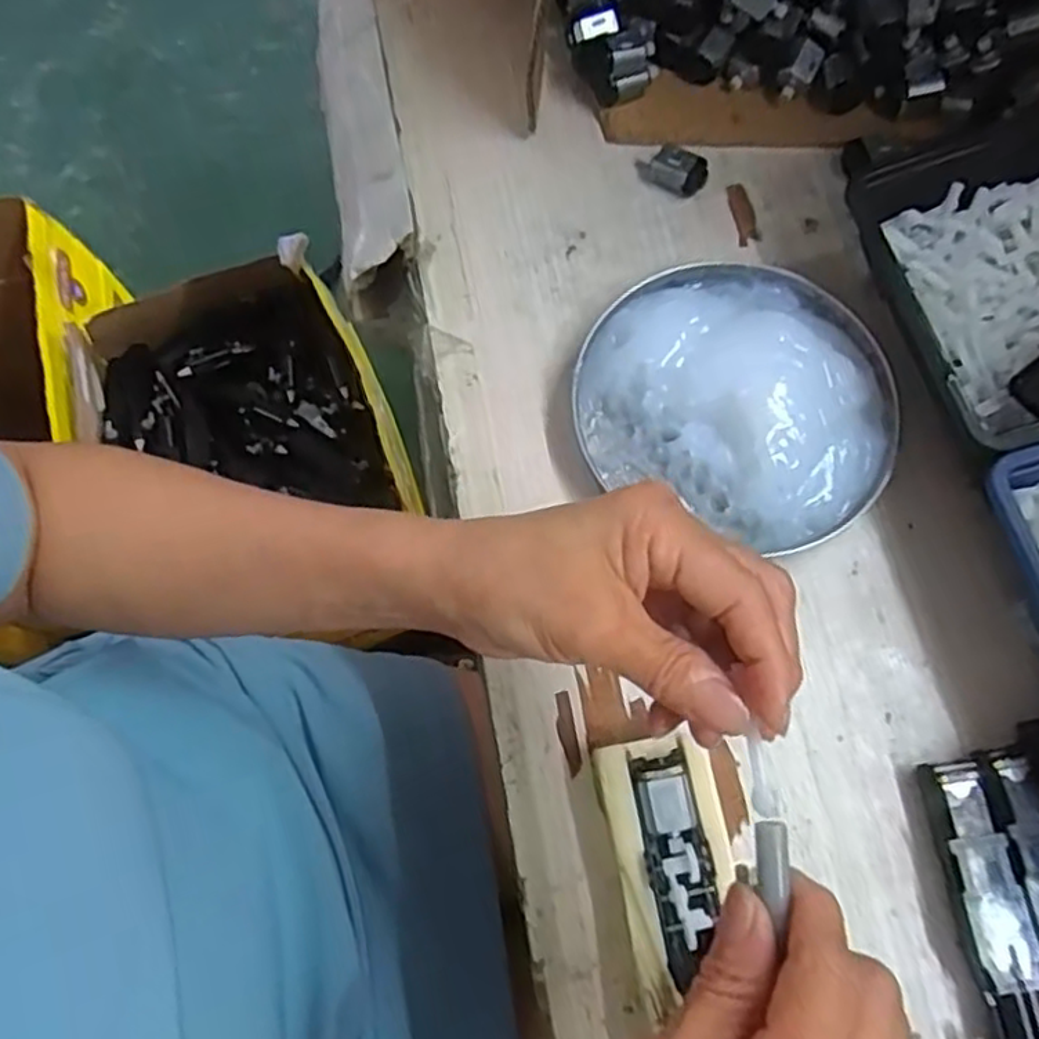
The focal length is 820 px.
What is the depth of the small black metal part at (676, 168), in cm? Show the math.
Edges: (639, 160), (700, 190)
Real size ≈ 3.5 cm
Size in pixels = √((700 − 639)² + (190 − 160)²) = 68 px
Distance from the camera = focal length × real size ÷ size in pixels = 820 × 3.5 ÷ 68 = 42.2 cm
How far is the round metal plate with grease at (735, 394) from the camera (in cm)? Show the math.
Edges: (571, 405), (899, 405)
Real size ≈ 15.3 cm
Size in pixels = 899 − 571 = 328 px
Distance from the camera = focal length × real size ÷ size in pixels = 820 × 15.3 ÷ 328 = 38.2 cm
